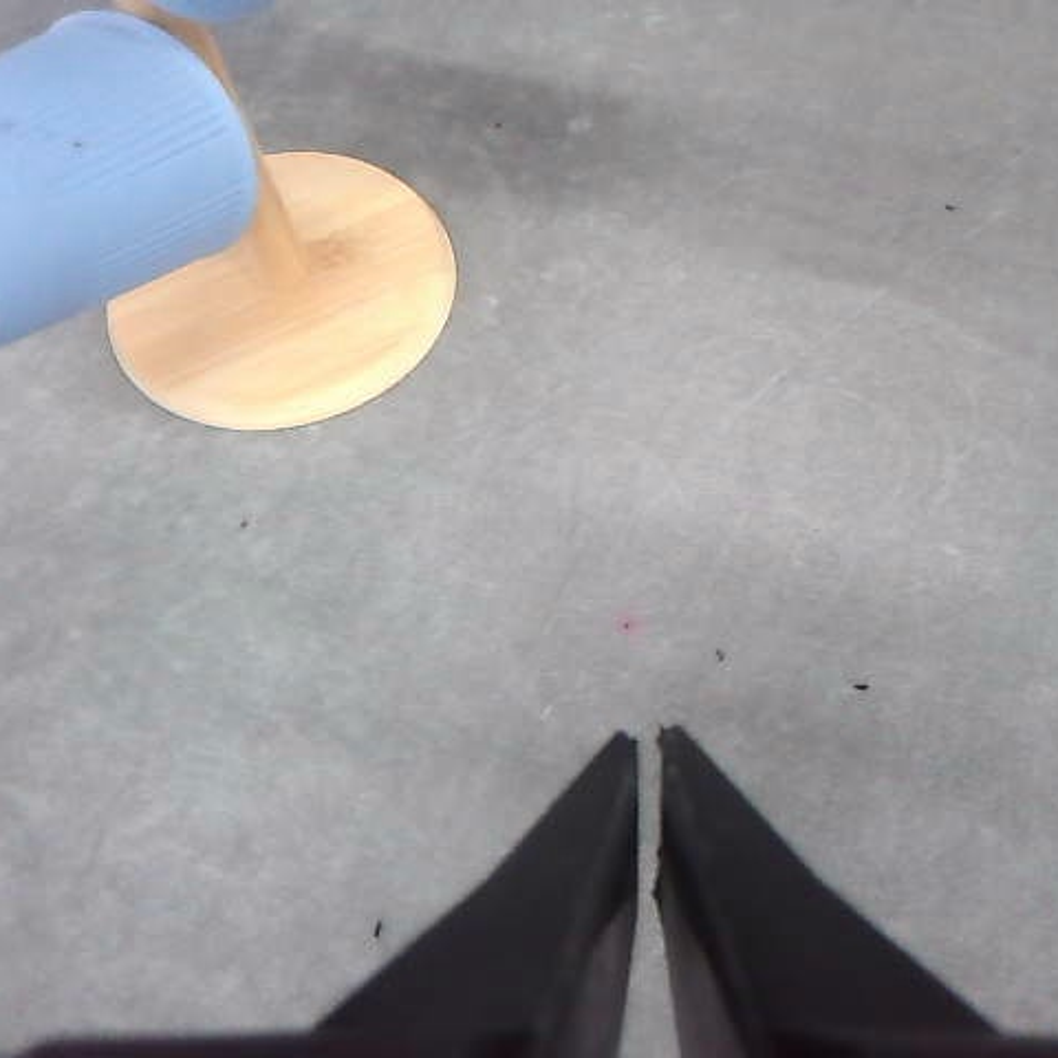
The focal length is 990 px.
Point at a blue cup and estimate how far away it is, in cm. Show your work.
Position in the image: (91, 164)
Edge pixels: (3, 53), (111, 296)
Span in pixels = √((111 − 3)² + (296 − 53)²) = 266 px
Real span ≈ 7.5 cm
Distance = focal length × real span / span in pixels = 990 × 7.5 / 266 = 27.9 cm
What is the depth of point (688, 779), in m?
0.110
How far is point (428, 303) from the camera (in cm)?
43.9
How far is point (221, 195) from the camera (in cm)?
31.6
